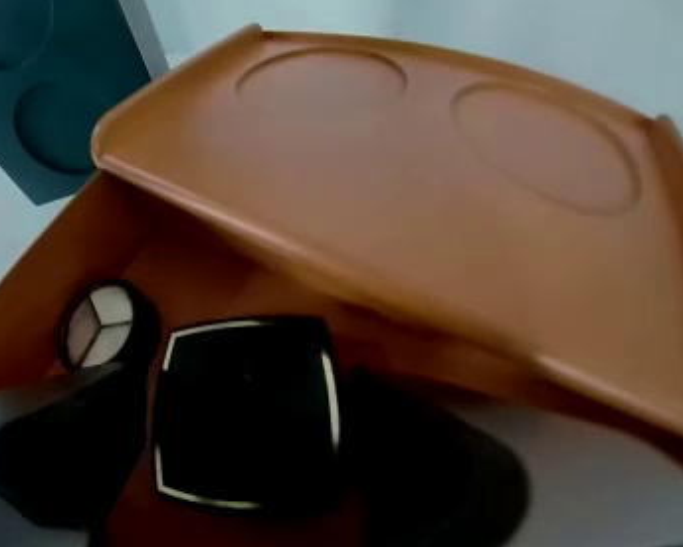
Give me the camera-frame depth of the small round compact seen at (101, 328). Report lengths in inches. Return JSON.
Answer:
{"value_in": 4}
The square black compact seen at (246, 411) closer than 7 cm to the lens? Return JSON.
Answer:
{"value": false}
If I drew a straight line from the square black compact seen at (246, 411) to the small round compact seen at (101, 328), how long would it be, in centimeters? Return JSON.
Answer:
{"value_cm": 8}
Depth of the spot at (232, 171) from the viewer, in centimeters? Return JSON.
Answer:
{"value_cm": 9}
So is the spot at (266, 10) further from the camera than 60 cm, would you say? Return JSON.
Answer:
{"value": false}
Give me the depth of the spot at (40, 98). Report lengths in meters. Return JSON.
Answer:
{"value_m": 0.10}
